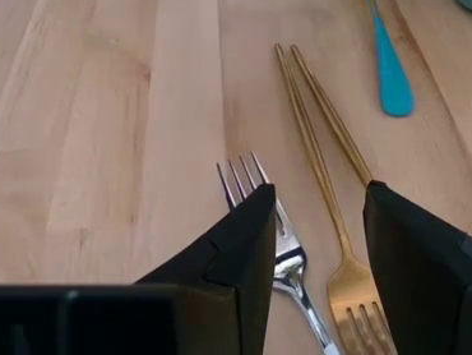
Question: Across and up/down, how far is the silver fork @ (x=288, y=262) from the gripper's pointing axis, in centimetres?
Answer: Move 0.9 centimetres to the left and 7.2 centimetres down.

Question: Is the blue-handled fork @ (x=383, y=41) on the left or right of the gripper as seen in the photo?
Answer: Should be right.

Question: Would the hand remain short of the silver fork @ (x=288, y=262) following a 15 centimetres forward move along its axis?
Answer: nope

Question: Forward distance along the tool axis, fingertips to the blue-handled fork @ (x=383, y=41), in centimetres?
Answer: About 19.8 centimetres along the axis.

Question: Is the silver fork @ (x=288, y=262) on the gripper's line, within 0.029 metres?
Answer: nope

